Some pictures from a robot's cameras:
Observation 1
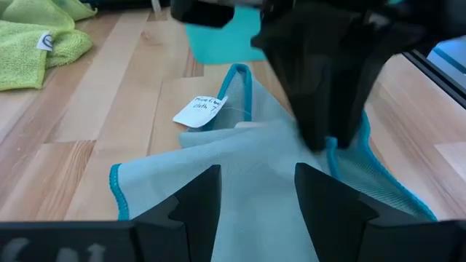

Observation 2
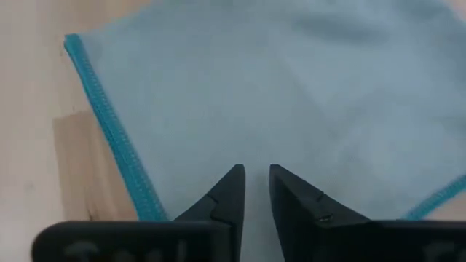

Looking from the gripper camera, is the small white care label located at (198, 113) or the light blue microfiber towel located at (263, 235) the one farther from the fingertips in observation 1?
small white care label
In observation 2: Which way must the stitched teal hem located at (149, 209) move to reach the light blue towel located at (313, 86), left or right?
right
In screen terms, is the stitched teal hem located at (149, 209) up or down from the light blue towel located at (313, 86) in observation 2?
down
